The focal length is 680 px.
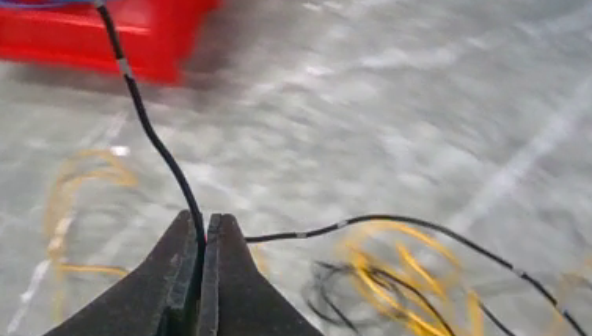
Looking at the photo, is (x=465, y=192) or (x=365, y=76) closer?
(x=465, y=192)

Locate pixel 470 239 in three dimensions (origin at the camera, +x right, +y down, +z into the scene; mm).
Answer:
(74, 30, 302)

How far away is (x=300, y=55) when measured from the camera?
33.9 cm

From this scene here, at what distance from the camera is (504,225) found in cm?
30.1

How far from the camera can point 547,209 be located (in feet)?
0.985

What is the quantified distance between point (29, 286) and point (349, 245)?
6.23 inches

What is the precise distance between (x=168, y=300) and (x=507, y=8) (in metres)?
0.279

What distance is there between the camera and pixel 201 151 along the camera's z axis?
33.3cm

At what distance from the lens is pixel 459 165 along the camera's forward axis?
311 millimetres

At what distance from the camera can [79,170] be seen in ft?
1.118

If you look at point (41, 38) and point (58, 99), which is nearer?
point (41, 38)

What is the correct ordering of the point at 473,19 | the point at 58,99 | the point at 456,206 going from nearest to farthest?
the point at 456,206
the point at 473,19
the point at 58,99

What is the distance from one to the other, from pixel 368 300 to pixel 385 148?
69 mm

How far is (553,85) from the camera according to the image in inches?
12.39

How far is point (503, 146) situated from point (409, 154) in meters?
0.041

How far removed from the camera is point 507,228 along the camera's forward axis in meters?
0.300

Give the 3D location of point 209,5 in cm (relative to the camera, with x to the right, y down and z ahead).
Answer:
(-4.5, -8.3, 34.4)

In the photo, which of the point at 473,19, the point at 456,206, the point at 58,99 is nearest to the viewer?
the point at 456,206

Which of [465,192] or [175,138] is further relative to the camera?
[175,138]

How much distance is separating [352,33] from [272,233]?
10.6 cm

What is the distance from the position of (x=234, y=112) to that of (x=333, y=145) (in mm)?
52

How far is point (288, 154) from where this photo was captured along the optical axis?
326 mm

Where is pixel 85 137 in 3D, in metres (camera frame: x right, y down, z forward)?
(-0.110, -0.016, 0.346)
